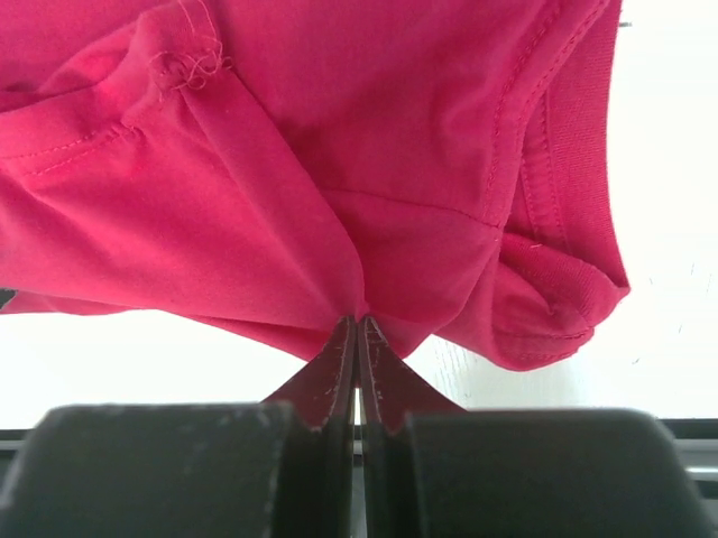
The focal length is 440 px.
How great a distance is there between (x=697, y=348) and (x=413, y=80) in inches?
7.25

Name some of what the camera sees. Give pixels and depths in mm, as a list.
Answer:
- shirt [337,135]: 168 mm

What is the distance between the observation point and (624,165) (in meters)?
0.172

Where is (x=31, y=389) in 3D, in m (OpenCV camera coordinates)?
(-0.233, 0.077, 0.293)

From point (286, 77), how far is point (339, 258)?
69 mm

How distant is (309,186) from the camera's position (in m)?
0.161

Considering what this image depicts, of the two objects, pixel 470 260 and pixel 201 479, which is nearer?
pixel 201 479

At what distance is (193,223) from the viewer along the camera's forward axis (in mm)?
167

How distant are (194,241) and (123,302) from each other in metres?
0.041

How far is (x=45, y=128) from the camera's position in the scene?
0.512 feet

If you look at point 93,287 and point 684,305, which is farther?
point 684,305

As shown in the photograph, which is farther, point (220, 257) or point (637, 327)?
point (637, 327)

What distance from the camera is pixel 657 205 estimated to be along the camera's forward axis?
17.7 cm

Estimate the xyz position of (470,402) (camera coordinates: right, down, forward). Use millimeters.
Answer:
(58, 72, 251)

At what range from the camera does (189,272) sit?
166 mm

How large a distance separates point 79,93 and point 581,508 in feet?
0.644

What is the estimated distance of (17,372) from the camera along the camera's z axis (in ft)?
0.937

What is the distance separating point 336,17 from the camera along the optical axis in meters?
0.147
